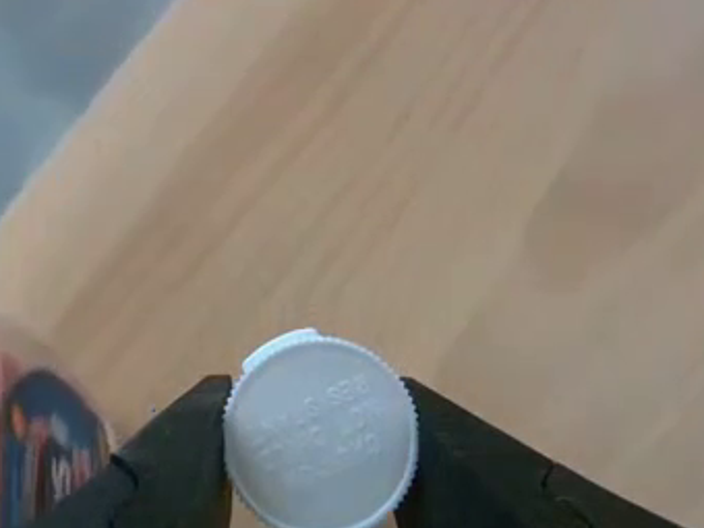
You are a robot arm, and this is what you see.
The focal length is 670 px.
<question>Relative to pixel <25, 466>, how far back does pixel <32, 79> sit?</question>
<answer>1.167 m</answer>
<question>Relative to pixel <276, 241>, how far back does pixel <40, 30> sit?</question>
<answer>1.129 m</answer>
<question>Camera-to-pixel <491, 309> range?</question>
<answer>0.163 m</answer>
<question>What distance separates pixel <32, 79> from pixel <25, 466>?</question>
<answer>1.362 m</answer>
